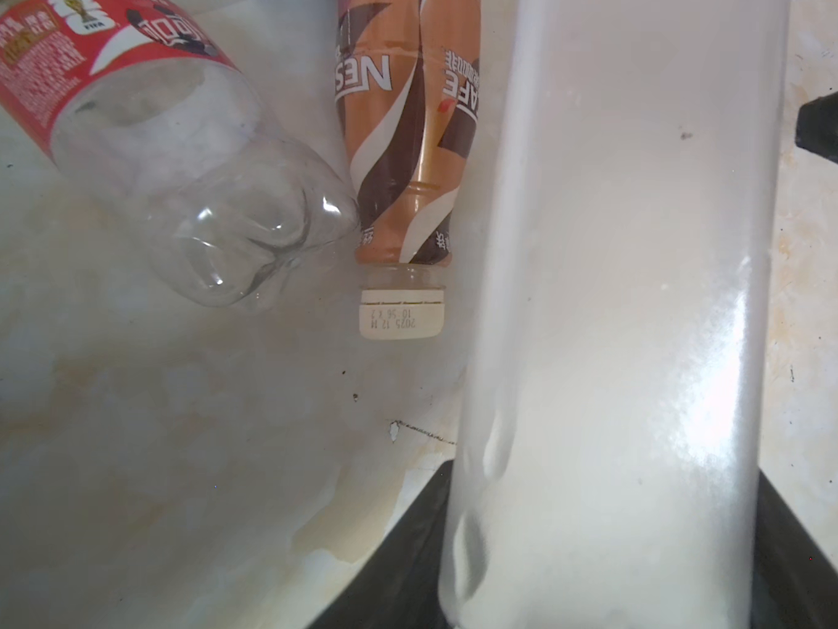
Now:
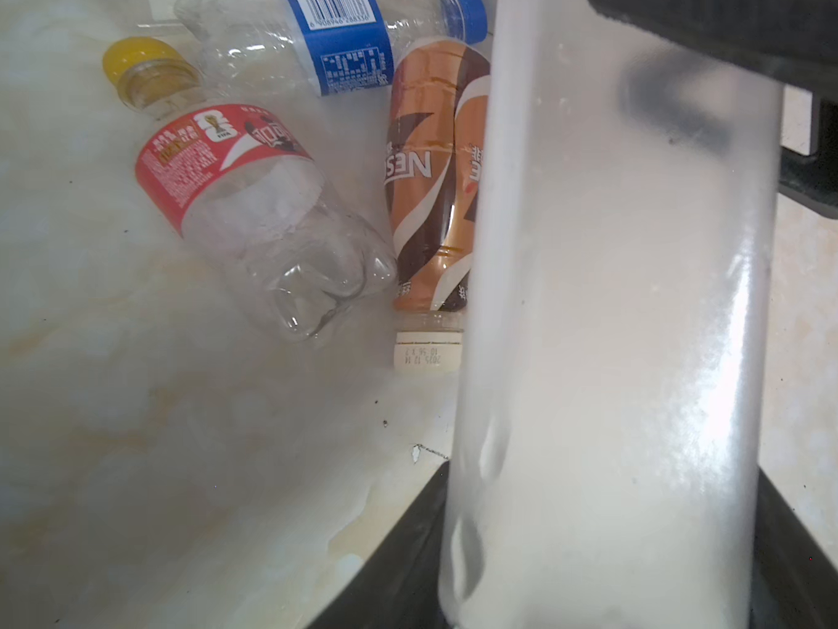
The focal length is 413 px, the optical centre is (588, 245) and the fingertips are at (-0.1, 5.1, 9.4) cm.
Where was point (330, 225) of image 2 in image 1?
[255, 152]
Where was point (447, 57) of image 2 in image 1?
out of view
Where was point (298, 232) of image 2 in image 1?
[213, 162]
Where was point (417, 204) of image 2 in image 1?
[376, 125]
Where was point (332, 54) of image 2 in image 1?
out of view
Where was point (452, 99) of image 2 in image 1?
out of view
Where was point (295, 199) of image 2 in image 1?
[207, 118]
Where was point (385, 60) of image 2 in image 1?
out of view
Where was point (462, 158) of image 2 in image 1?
[432, 65]
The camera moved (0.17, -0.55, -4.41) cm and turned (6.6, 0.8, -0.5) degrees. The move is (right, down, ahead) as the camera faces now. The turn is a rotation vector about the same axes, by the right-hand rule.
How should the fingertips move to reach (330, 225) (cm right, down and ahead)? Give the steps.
In image 1: (255, 152)
Lens distortion: small
With the camera's turn undone = (255, 152) rotated by (-6.6, -0.8, 0.5) degrees = (253, 197)
Shift in x = 253 - 330 = -77 px
Pixels from centre = 253 - 588 = -335 px
Depth = (focal length * move right - pixels from centre * move ahead) / shift = (413 * 0.17 - (-335) * (-4.41)) / (-77) = (70.21 - 1477.35) / (-77) = -1407.14 / (-77) = 18.3 cm
Right of the camera = (x - centre x) * depth / focal length = (330 - 588) * 18.3 / 413 = -11.4 cm
Down from the camera = (y - centre y) * depth / focal length = (225 - 245) * 18.3 / 413 = -0.9 cm
From the fingertips = (right, down, depth) - fingertips = (-11.4, -0.9, 18.3) - (-0.1, 5.1, 9.4) = (-11.3, -6.0, 8.9) cm
Between the fingers? no
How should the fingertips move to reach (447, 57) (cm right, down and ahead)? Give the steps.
In image 1: out of view, so can't triangulate
Estimated depth: about 21.8 cm
Right of the camera: about -7.5 cm
Down from the camera: about -9.3 cm
From the fingertips = (right, down, depth) - fingertips = (-7.5, -9.3, 21.8) - (-0.1, 5.1, 9.4) = (-7.4, -14.4, 12.4) cm
Between the fingers? no
